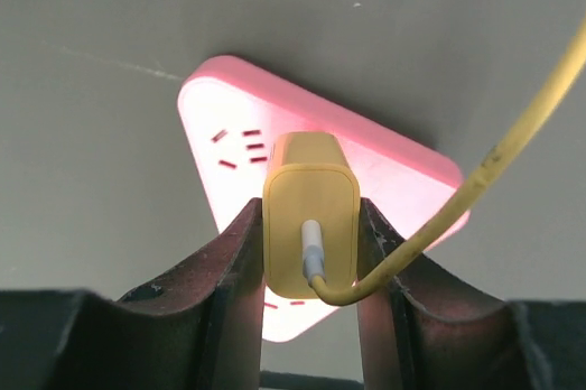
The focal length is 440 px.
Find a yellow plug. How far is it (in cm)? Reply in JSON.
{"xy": [310, 183], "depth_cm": 12.1}
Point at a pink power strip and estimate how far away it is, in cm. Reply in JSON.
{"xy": [236, 107], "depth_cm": 17.8}
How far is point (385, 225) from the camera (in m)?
0.115
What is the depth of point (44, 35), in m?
0.189
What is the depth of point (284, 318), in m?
0.229
